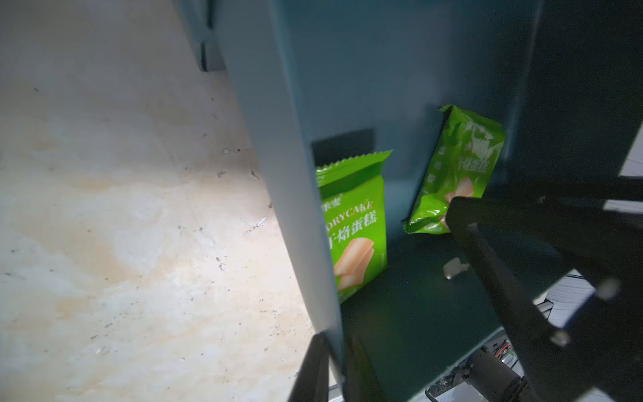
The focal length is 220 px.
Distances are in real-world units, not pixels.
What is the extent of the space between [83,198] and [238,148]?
0.09 m

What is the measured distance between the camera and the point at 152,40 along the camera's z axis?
11.9 cm

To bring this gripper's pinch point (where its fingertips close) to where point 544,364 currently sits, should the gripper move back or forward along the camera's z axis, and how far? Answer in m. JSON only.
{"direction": "back", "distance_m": 0.022}

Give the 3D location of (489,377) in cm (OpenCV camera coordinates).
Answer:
(25.7, 24.8, 35.6)

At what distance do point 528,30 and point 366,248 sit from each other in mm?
155

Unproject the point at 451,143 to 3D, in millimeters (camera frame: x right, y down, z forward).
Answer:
(69, -35, 126)

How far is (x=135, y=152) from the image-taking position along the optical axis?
0.13 m

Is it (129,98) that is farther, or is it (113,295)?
(113,295)

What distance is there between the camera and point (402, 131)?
0.12 metres

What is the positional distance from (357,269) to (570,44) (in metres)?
0.17

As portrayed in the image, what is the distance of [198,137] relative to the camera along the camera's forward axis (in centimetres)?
14.0

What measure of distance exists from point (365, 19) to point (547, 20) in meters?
0.12

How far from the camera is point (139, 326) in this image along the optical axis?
0.15m

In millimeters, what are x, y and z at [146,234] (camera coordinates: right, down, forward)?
(-114, 14, 141)

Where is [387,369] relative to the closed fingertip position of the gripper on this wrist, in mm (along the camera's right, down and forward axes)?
(28, 18, 8)

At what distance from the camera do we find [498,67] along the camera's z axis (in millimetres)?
132

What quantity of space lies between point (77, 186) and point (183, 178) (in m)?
0.05

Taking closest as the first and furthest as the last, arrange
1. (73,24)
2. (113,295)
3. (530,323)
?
(530,323) → (73,24) → (113,295)

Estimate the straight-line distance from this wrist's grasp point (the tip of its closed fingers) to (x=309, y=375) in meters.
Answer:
0.03

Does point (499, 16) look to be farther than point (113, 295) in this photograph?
No

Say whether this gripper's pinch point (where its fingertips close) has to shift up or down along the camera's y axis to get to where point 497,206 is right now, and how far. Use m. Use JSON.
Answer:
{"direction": "up", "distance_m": 0.052}

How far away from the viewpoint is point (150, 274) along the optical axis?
0.488ft

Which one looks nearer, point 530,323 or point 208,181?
point 530,323

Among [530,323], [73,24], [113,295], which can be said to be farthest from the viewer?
[113,295]

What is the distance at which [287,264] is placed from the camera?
193mm

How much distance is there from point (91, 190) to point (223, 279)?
0.09 meters

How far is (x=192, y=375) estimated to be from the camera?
0.597 ft
